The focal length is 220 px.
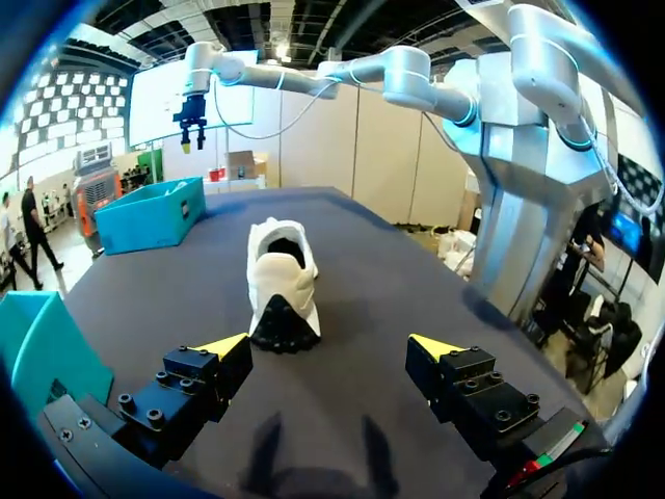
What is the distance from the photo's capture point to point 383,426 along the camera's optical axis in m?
0.17

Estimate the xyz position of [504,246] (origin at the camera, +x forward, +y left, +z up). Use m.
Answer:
(0.527, -0.538, 0.023)

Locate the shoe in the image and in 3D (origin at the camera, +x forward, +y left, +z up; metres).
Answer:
(280, 282), at (0.221, 0.052, -0.029)

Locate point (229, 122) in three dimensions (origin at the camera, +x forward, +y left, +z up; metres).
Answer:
(1.253, 0.733, 0.952)

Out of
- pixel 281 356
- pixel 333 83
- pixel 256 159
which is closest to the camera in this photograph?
pixel 281 356

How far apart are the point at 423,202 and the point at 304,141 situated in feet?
5.33

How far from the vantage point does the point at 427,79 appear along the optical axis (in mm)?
389

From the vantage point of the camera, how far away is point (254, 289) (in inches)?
9.02

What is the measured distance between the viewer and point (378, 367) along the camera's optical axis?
237mm

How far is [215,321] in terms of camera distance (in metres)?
0.28

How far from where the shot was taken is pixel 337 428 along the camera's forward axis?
166 millimetres

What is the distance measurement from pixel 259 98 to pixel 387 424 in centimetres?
254.2

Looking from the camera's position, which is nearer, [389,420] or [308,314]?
[389,420]

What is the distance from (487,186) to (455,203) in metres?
2.40

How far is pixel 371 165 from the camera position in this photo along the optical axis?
2.29m

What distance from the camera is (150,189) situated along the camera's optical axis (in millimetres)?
662

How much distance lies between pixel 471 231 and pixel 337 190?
221.8cm

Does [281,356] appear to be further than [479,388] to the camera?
Yes
